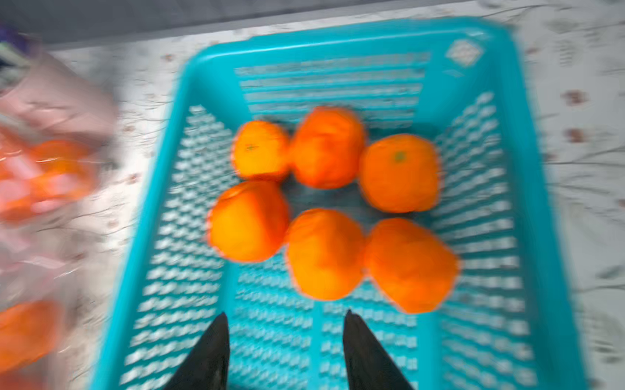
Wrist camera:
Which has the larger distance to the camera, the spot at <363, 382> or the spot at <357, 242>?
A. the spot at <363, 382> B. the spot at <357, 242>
B

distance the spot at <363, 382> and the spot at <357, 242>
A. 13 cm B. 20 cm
A

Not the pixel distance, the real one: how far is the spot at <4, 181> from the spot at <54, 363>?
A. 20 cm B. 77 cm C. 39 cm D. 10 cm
A

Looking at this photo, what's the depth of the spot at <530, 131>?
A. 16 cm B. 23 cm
A

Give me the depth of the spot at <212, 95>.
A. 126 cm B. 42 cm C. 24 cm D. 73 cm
C

